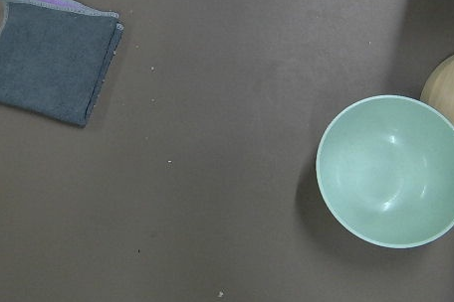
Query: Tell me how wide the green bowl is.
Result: The green bowl: about 0.133 meters.
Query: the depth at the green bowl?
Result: The camera is 0.443 meters from the green bowl.
